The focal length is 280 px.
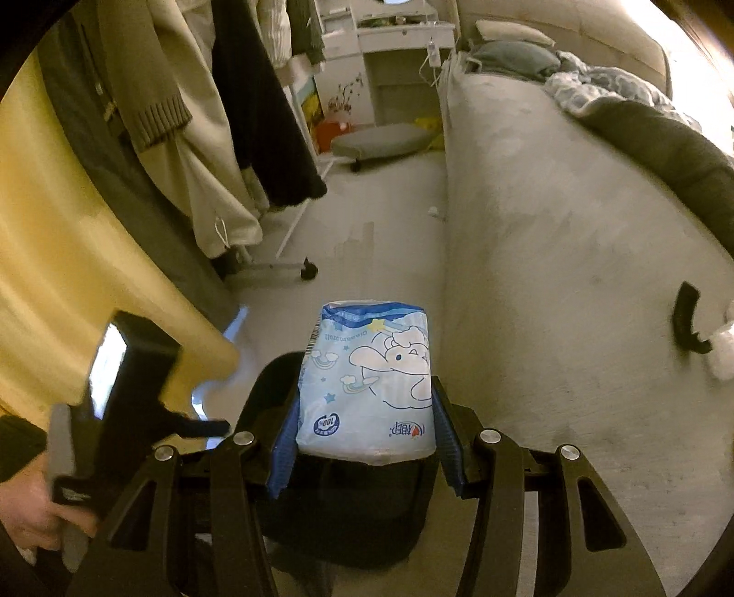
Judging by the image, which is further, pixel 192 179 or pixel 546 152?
pixel 192 179

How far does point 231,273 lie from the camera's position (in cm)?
78.7

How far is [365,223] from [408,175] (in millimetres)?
355

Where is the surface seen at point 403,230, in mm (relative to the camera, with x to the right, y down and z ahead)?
(114, -242, 843)

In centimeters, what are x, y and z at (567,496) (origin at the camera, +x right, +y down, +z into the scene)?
(5.2, 4.8, 4.6)

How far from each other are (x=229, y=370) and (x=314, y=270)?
0.356 meters

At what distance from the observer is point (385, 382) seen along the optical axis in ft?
0.370

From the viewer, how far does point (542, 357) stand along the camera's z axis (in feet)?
0.441

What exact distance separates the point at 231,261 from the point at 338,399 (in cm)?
79.2

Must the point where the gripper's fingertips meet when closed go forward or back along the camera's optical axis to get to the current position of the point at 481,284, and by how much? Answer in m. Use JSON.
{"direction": "forward", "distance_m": 0.096}

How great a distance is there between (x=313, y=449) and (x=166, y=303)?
51.3 cm

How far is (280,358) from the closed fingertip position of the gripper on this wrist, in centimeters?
21.7

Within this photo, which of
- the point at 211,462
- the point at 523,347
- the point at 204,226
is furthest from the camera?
the point at 204,226

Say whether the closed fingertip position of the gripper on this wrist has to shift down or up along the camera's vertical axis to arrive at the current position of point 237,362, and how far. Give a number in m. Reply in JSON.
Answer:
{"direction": "down", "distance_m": 0.101}

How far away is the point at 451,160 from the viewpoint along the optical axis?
2.207ft

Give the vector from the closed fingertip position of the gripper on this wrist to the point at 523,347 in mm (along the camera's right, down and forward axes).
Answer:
(92, -14, 19)

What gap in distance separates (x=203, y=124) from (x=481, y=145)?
42.3 cm

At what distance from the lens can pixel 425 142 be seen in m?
1.147

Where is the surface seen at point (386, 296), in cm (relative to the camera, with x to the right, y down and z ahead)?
(5.0, -3.2, 70.5)

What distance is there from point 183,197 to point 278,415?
50.0 cm

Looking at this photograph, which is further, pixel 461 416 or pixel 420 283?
pixel 420 283

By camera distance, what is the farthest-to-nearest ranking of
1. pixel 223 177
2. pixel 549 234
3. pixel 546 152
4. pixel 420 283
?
pixel 420 283 → pixel 223 177 → pixel 546 152 → pixel 549 234

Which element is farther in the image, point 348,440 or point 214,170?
point 214,170

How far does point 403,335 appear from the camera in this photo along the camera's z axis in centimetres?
12.4

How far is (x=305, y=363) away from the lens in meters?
0.122

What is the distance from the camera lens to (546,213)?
190 mm

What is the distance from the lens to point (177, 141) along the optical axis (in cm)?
30.3
